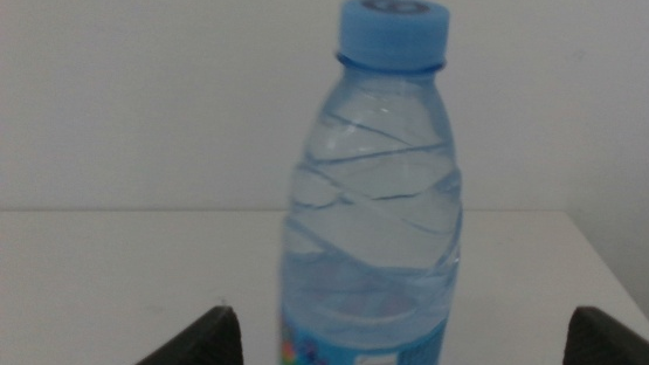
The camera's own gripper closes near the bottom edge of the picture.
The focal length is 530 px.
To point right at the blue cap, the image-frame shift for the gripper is up.
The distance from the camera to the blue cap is 0.186 m.
